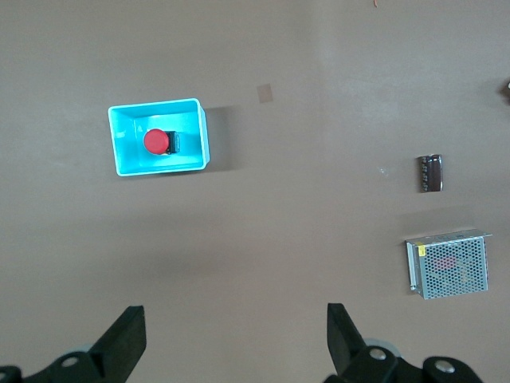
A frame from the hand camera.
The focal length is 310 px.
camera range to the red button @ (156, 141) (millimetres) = 468
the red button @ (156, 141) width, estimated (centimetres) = 4
